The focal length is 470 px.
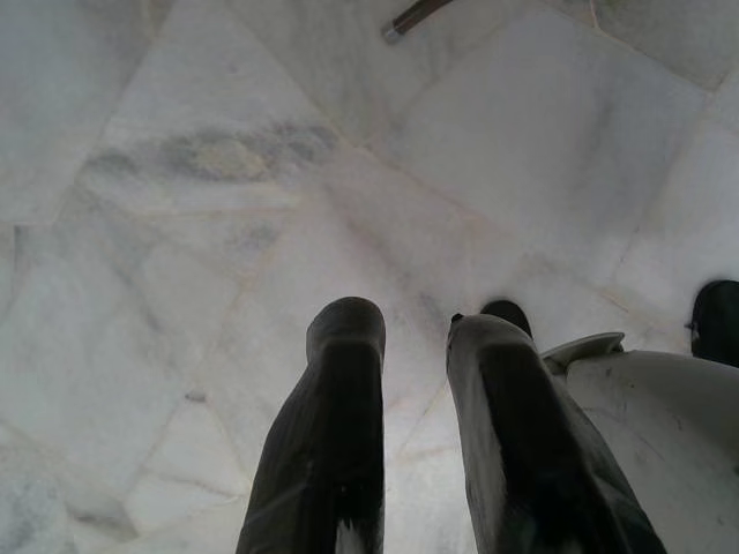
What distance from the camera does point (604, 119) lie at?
1.944ft

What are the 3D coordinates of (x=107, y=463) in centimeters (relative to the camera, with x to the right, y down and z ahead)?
(-39.6, 28.0, 70.1)

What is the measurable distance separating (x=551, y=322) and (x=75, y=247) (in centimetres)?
68.7

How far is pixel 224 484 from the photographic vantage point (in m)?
0.676

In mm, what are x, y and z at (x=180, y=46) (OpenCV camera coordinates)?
(-272, -326, 665)

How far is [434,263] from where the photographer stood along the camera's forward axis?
0.621 meters

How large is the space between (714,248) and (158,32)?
0.799 meters

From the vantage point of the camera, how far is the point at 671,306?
1.924ft

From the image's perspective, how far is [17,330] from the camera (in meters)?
0.716

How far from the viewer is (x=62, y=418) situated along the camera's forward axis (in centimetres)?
71.0

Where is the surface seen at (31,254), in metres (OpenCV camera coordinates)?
(-0.516, -0.033, 0.709)

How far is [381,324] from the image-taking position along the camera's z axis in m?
0.098

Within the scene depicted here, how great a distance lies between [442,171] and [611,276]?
0.253 m

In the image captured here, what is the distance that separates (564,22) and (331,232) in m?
0.401

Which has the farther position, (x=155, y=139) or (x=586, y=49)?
(x=155, y=139)

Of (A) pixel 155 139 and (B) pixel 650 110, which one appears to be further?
(A) pixel 155 139

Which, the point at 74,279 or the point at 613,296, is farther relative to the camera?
the point at 74,279

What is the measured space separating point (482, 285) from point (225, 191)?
0.376 m

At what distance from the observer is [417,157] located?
0.622m

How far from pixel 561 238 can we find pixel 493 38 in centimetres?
27.2

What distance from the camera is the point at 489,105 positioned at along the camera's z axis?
608mm
